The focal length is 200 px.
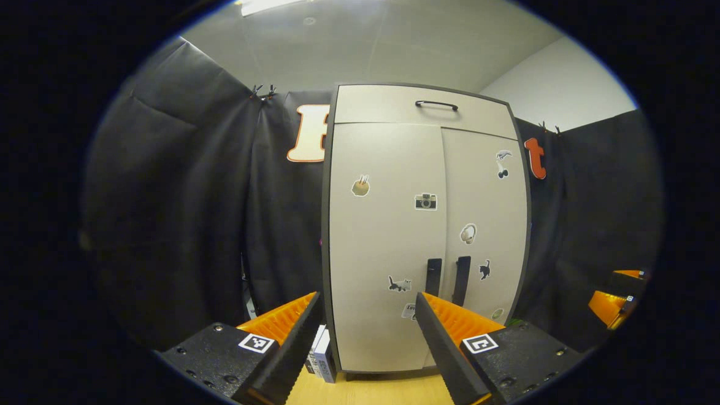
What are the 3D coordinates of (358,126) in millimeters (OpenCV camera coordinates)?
(-5, -201, 427)

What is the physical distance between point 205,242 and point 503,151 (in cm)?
93.4

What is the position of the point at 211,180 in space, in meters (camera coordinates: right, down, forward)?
(-0.497, -0.087, 0.512)

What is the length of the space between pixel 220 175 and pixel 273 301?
63.8 cm

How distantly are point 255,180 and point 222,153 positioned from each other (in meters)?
0.21

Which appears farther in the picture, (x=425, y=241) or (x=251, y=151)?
(x=251, y=151)

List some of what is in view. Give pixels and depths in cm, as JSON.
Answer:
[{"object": "cabinet", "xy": [421, 231], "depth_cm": 39.0}]

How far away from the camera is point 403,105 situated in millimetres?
439

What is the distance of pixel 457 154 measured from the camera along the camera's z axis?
0.41 m

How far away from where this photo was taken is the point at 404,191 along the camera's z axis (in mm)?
402

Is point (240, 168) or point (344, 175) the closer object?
point (344, 175)

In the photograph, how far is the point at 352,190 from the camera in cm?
40.1

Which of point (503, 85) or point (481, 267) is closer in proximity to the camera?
point (481, 267)

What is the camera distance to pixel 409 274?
14.97 inches

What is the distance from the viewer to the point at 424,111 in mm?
436

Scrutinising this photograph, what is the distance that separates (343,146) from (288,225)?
0.50 meters

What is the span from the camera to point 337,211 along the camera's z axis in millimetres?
399

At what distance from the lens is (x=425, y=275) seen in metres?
0.38
